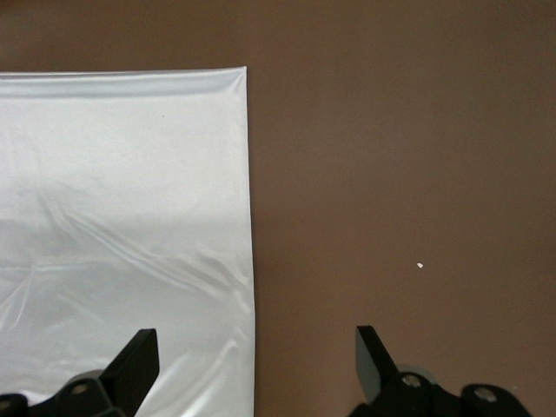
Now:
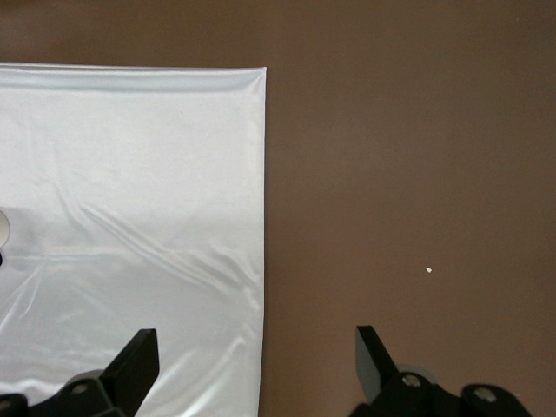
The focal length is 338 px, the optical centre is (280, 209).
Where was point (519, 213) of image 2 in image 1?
[510, 204]
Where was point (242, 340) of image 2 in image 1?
[235, 344]
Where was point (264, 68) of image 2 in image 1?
[244, 67]
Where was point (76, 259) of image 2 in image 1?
[63, 268]
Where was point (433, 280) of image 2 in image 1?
[426, 276]
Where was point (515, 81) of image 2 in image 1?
[501, 69]
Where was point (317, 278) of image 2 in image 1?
[307, 278]
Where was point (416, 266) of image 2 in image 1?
[408, 262]
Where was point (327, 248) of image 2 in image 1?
[315, 248]
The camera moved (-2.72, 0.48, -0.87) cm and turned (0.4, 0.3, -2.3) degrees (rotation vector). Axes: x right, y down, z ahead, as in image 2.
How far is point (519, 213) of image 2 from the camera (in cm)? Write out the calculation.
In image 1: (510, 204)
Lens distortion: small
Without the rotation = (510, 204) rotated by (-0.4, -0.3, 2.3) degrees = (507, 216)
Shift in x = 507 - 519 = -12 px
Pixels from centre = 507 - 280 = 227 px
Depth = (focal length · move right - pixels from centre · move ahead) / shift = (338 · (-2.72) - 227 · (-0.87)) / (-12) = (-919.36 - (-197.49)) / (-12) = -721.87 / (-12) = 60.2 cm
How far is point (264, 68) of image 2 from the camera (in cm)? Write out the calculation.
In image 1: (244, 67)
Lens distortion: small
Without the rotation = (244, 67) rotated by (-0.4, -0.3, 2.3) degrees = (248, 68)
Shift in x = 248 - 264 = -16 px
Pixels from centre = 248 - 280 = -32 px
Depth = (focal length · move right - pixels from centre · move ahead) / shift = (338 · (-2.72) - (-32) · (-0.87)) / (-16) = (-919.36 - 27.84) / (-16) = -947.2 / (-16) = 59.2 cm
